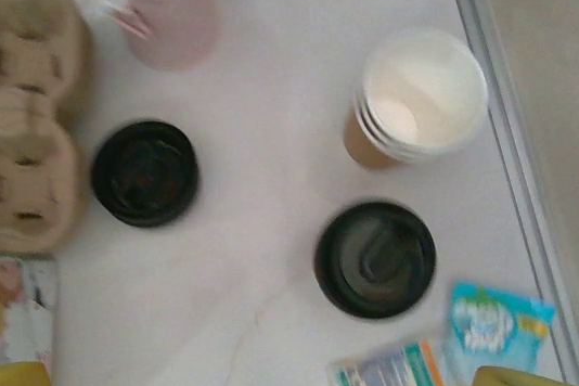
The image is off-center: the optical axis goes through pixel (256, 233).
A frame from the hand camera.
Operator: What translation, in centimetres, carries the fingertip point onto the loose black lid? Express it along the camera axes: x right, y down, z forward.
Robot: (-9.8, -8.5, 27.6)
Operator: from the fingertips to the pulp carrier, what's the x, y, z offset in centimetres? axes are x right, y down, z forward.
Robot: (-20.5, -10.0, 25.4)
Operator: Along the camera's axes (x right, y down, z forward), how many centimetres is the pink cup from the gripper's fingertips in x, in y, and in z? Make each value positive if it lies on that axis's positive side of the fingertips.
Robot: (-7.0, -19.9, 23.0)
